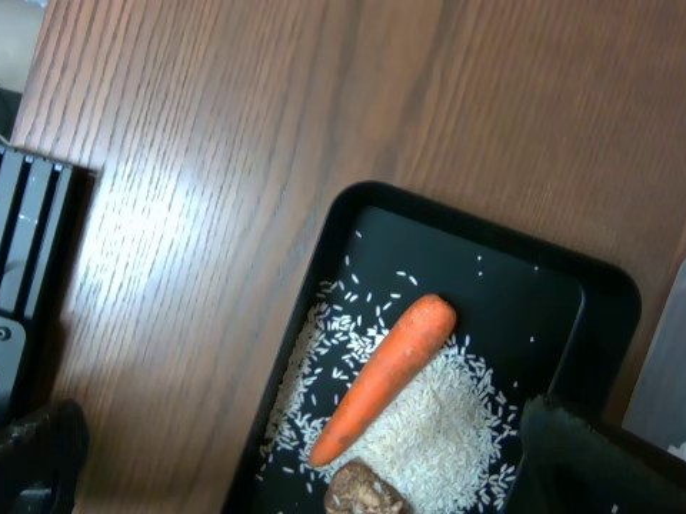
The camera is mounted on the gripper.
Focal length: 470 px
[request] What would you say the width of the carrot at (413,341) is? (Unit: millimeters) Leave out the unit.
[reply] 26
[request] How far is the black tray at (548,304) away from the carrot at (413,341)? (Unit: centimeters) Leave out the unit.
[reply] 9.7
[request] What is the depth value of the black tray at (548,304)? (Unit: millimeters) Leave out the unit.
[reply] 298
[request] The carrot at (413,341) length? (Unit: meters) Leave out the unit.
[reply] 0.136
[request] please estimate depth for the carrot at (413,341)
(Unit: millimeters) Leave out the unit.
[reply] 277
